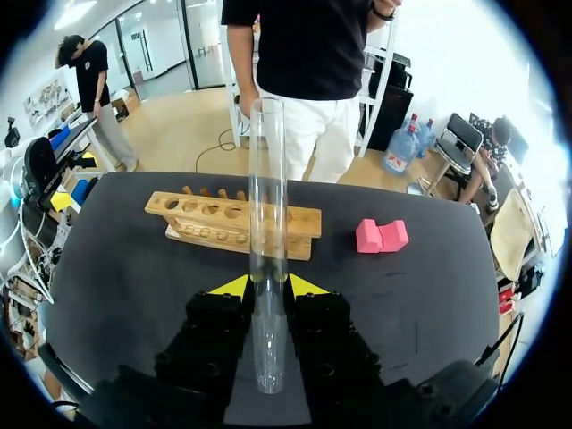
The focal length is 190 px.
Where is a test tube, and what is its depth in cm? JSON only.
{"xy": [266, 187], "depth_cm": 10.6}
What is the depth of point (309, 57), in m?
0.397
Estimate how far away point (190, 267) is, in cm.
26.4
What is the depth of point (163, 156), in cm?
165.1
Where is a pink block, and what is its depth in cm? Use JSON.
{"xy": [394, 232], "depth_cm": 26.1}
